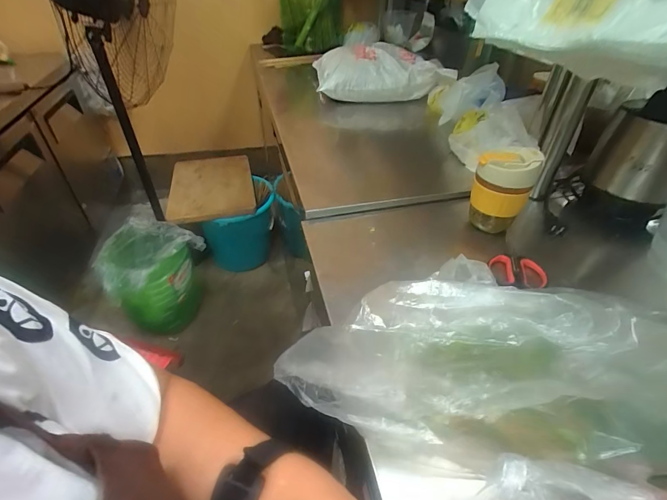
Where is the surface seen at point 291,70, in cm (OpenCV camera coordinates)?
(-18.1, -76.9, 149.2)

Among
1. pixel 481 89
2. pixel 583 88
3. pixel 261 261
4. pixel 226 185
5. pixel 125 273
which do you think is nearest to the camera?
pixel 583 88

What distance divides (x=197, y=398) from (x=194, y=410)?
0.01 m

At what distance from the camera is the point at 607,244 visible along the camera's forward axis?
1.986 ft

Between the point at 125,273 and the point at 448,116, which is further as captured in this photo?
the point at 125,273

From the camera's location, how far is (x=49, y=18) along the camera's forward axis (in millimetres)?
1139

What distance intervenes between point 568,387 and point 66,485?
28.5cm

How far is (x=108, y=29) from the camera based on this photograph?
117.7cm

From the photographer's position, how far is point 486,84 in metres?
0.88

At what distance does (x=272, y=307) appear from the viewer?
1.48m

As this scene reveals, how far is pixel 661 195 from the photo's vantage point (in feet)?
1.74

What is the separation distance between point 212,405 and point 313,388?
0.09 meters

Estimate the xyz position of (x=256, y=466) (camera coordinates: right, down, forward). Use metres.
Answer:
(-0.053, 0.149, 0.240)

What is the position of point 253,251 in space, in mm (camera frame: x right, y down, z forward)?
(-410, 10, 1781)

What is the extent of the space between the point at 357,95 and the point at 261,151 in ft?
4.15

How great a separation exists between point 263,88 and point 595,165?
59.41 inches

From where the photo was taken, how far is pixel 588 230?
61.6 cm

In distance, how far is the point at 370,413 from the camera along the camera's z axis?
10.98 inches

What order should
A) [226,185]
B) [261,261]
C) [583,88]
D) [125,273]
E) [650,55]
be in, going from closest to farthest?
[650,55] < [583,88] < [125,273] < [226,185] < [261,261]

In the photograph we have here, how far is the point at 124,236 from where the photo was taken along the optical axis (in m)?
1.28

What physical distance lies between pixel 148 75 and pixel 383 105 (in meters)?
0.92

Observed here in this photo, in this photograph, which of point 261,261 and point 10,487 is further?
point 261,261

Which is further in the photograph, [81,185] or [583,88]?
[81,185]
